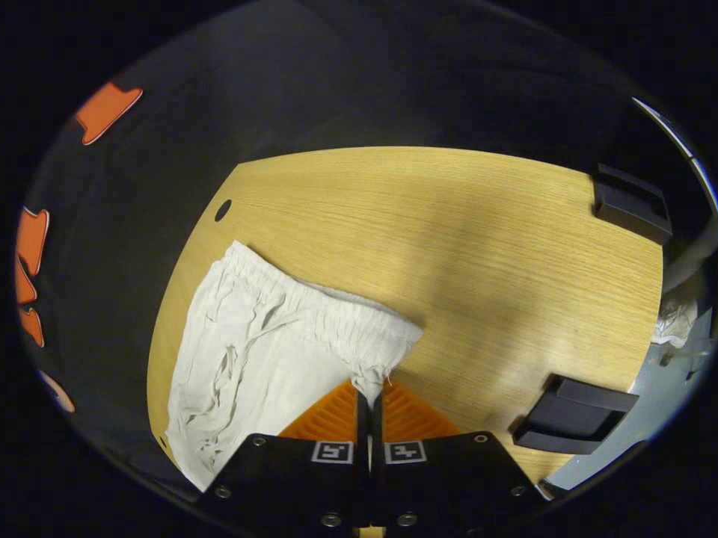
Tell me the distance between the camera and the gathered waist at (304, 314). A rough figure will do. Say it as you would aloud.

Seven inches.

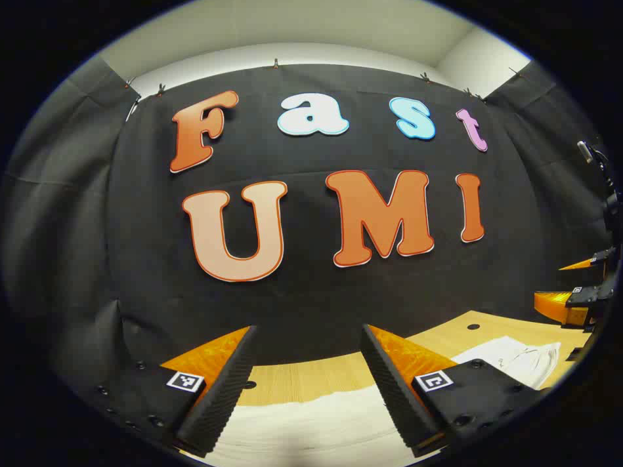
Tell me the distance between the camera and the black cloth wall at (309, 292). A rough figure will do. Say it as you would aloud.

Twenty-five inches.

